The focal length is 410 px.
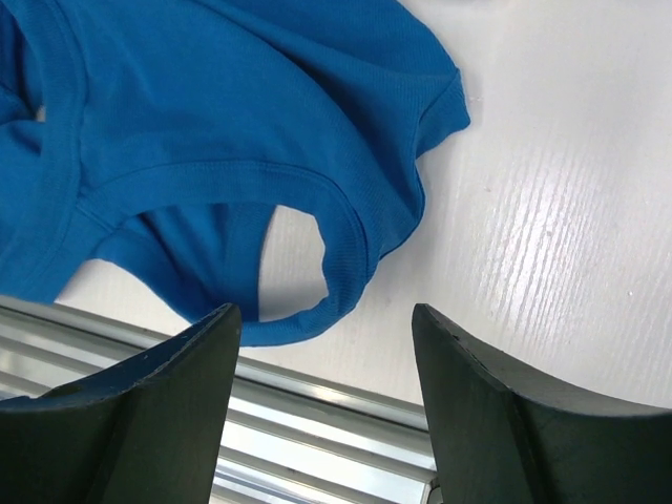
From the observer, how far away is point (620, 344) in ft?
0.694

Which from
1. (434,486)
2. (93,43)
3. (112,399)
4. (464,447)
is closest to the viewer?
(112,399)

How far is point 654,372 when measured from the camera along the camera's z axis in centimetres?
21.0

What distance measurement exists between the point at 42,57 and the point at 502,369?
0.275m

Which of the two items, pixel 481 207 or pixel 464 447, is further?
pixel 481 207

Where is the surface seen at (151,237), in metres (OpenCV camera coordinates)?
(-0.116, -0.011, 0.257)

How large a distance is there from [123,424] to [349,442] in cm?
22.1

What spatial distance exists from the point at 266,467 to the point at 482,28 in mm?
293

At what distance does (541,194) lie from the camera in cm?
20.8

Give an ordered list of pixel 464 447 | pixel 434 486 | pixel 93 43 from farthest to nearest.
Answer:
pixel 434 486 > pixel 93 43 > pixel 464 447

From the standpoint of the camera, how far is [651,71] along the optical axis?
0.188 meters

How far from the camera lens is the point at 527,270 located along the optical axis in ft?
0.710

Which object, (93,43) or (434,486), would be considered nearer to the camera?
(93,43)

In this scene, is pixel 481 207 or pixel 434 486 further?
pixel 434 486

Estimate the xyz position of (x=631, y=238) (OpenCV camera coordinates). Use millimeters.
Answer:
(147, -8, 202)

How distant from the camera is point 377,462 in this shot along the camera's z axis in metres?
0.259

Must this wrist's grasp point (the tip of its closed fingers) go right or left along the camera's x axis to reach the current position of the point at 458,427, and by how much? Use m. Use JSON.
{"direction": "right", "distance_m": 0.033}

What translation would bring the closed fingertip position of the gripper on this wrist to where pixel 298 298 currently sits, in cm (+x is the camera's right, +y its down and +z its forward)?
(-1.9, 0.6, 10.2)

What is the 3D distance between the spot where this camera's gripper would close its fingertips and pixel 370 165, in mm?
77

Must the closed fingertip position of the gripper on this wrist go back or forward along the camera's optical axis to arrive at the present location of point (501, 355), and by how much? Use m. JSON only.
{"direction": "back", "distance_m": 0.051}

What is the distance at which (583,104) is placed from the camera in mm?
197

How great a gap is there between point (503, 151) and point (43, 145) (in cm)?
25.6

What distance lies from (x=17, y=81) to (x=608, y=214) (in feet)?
1.149

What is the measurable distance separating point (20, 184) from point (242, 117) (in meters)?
0.145

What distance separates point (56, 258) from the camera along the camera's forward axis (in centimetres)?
25.8

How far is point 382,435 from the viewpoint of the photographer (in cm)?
25.5

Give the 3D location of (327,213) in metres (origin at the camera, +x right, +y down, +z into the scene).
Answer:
(-0.005, -0.022, 0.217)
